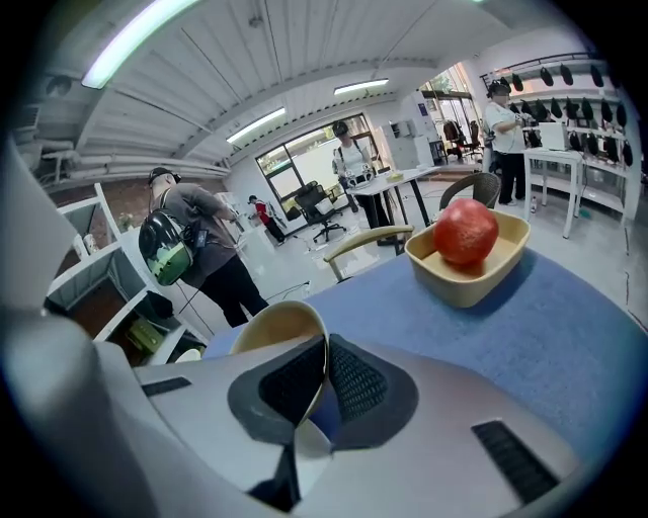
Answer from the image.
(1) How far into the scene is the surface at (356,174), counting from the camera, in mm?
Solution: It's 1617 mm away.
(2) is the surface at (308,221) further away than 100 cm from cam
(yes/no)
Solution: Yes
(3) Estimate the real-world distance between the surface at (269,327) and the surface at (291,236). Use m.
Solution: Somewhere around 4.367 m.
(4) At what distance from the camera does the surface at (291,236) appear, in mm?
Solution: It's about 4336 mm away.
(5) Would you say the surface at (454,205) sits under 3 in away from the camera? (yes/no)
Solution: No
